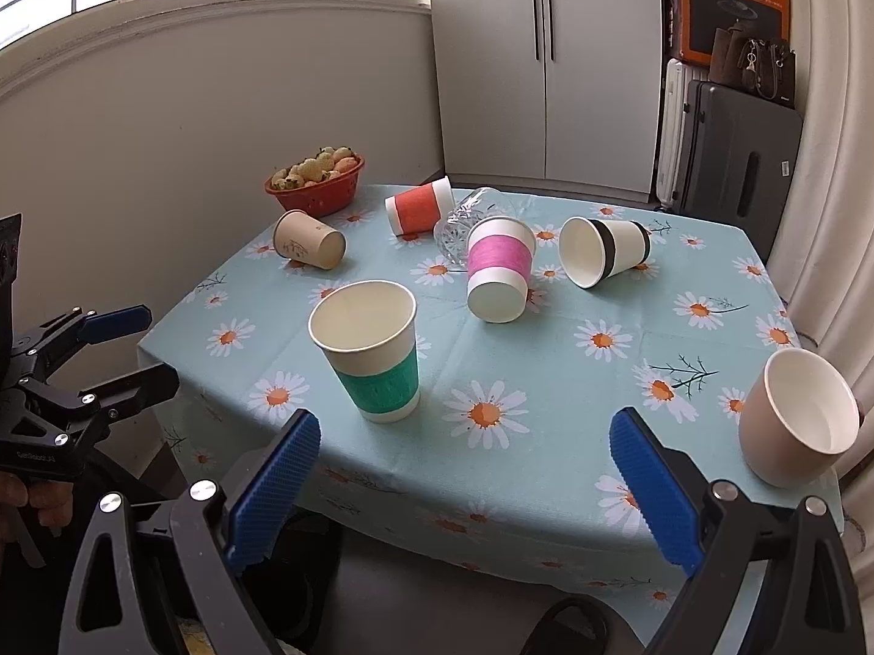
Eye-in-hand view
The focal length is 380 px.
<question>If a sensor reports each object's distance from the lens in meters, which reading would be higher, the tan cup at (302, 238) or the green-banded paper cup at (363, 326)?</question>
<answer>The tan cup.</answer>
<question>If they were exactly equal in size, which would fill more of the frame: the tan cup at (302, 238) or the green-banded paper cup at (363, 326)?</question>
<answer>The green-banded paper cup.</answer>
